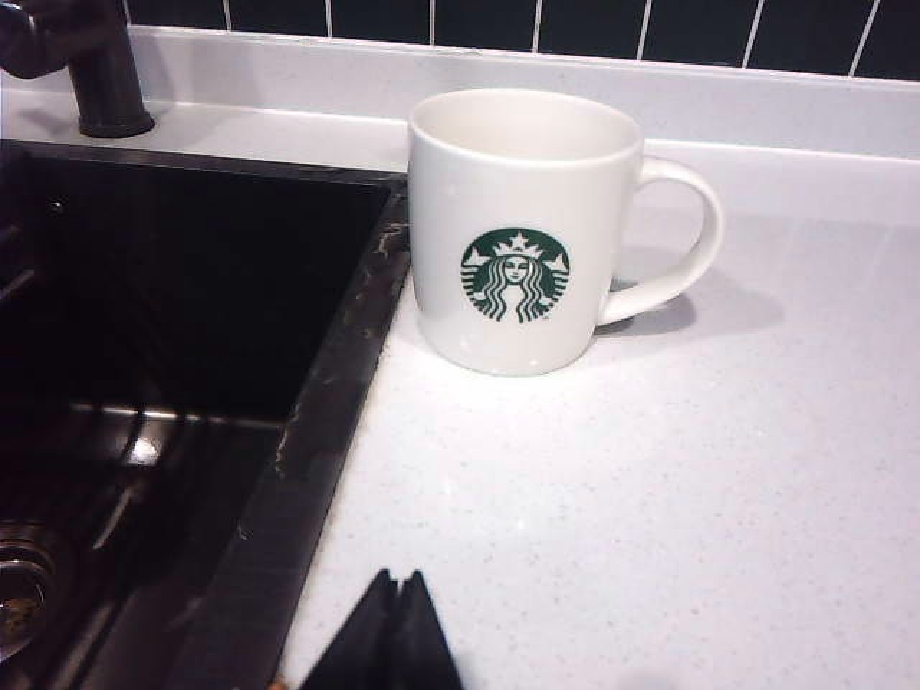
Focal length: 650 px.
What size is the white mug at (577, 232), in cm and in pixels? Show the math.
Actual span ~ 12.0 cm
Opposite edges: (410, 232), (722, 232)
Span in pixels = 722 - 410 = 312 px
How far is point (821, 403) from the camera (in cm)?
25.9
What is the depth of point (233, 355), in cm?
47.7
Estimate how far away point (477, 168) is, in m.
0.213
